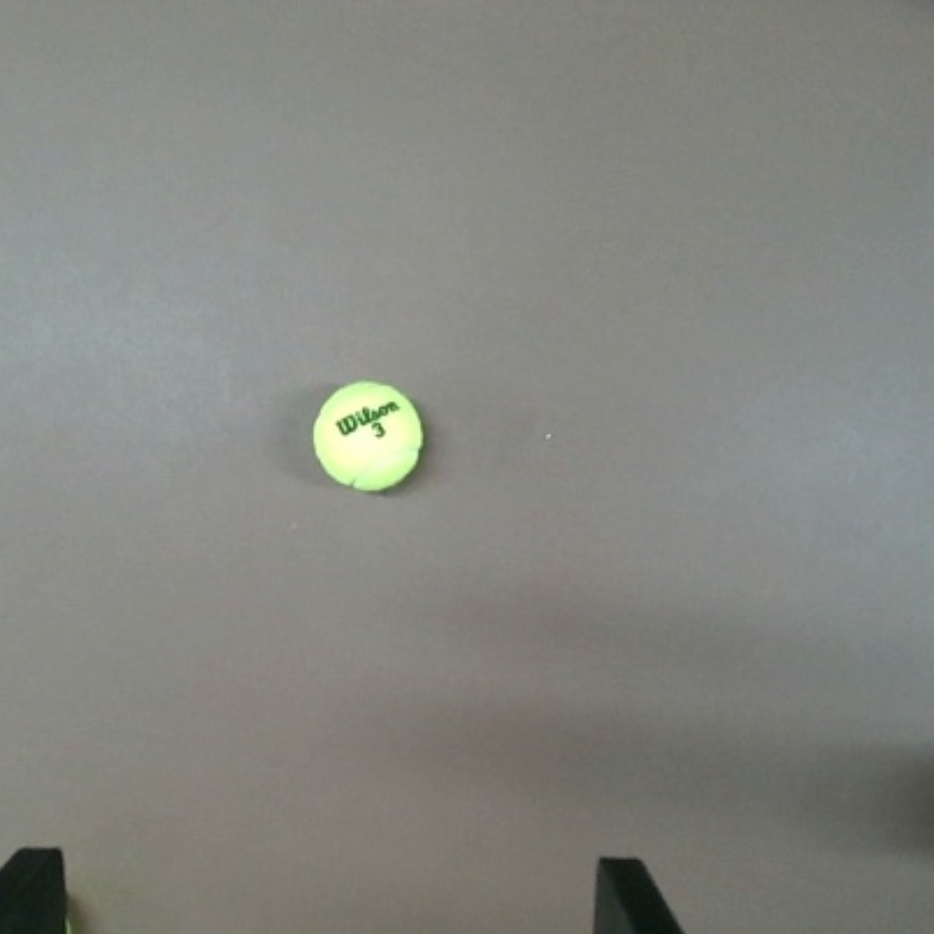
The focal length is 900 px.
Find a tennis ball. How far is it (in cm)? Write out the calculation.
Location: (368, 428)
Endpoints: (330, 399), (407, 476)
Span in the image = sqrt((407 - 330)^2 + (476 - 399)^2) = 109 px
Real span ≈ 6.8 cm
Distance from the camera = focal length * real span / span in the image = 900 * 6.8 / 109 = 56.1 cm
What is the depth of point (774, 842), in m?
0.65
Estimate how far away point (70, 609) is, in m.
0.63
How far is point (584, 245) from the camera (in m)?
0.60
